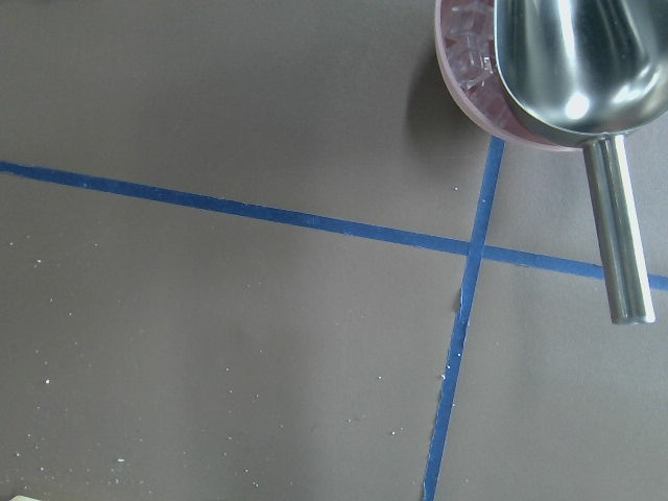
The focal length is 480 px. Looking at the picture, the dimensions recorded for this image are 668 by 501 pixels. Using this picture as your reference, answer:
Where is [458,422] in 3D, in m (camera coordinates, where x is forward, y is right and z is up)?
(0.354, 0.091, -0.127)

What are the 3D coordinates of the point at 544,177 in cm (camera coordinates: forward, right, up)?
(34.4, 14.9, 5.1)

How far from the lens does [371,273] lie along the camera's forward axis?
13.76 inches

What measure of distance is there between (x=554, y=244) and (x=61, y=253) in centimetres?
35.8

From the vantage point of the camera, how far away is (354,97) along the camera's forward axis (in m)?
0.343

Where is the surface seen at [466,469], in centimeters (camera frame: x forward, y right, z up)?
(35.6, 9.6, -16.3)

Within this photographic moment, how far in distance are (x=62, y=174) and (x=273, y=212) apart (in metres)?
0.157

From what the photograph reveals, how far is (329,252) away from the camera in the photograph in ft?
1.146

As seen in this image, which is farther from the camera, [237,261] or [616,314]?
[237,261]

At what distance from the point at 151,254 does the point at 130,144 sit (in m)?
0.080

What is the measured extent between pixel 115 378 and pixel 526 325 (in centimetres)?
30.5

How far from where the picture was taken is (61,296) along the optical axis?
14.00 inches

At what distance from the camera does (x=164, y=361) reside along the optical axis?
1.169ft

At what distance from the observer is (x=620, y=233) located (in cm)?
23.9

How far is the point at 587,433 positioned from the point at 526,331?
0.089 metres

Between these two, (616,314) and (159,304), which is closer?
(616,314)

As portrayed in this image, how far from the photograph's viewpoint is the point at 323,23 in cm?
34.1

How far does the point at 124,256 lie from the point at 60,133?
100 mm

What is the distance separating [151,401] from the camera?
35.8cm

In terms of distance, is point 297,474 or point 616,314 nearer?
point 616,314

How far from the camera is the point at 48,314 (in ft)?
1.169
